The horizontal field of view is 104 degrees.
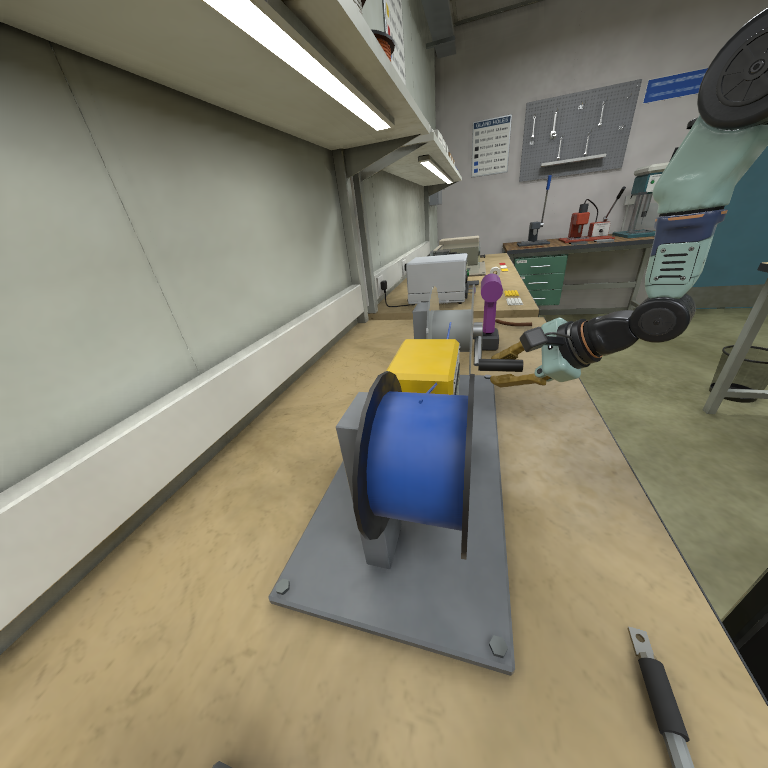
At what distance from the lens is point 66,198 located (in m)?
0.363

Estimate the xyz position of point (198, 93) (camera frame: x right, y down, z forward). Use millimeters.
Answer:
(-313, -490, 502)

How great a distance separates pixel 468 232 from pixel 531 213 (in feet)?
2.169

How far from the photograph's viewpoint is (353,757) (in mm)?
238

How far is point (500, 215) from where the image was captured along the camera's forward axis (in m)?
3.286

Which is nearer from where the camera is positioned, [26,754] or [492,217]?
[26,754]

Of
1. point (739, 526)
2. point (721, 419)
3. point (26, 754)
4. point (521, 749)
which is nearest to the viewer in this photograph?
point (521, 749)

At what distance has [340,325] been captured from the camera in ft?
3.340

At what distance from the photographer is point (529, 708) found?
9.87 inches

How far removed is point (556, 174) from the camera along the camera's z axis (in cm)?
297.6

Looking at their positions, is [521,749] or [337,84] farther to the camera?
[337,84]

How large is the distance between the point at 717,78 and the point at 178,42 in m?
0.570

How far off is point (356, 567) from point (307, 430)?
0.327 m

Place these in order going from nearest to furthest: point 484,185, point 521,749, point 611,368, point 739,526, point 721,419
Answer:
point 521,749
point 739,526
point 721,419
point 611,368
point 484,185

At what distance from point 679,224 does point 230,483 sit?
687 mm

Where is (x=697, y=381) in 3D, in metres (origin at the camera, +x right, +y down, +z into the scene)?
(2.210, -0.018, 2.097)

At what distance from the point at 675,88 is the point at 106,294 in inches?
168.10

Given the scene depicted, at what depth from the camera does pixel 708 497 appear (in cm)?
131.9

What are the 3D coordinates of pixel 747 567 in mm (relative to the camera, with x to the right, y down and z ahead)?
(1304, 658, 1067)

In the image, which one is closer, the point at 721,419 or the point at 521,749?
the point at 521,749

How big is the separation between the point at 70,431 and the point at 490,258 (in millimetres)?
2701

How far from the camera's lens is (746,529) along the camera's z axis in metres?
1.182

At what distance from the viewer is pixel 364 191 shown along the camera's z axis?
128.5 cm
